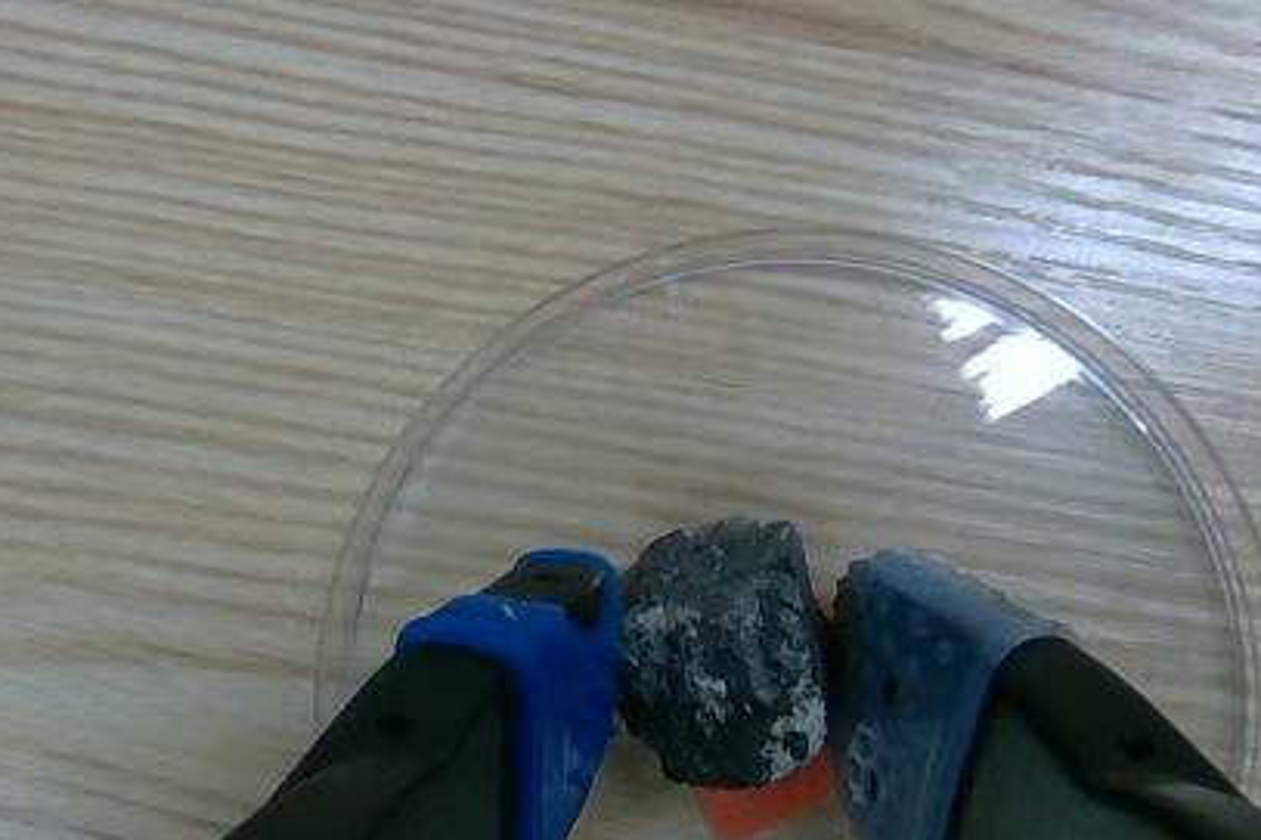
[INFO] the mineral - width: 22 millimetres
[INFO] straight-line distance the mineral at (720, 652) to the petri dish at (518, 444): 31 millimetres
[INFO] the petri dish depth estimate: 132 millimetres
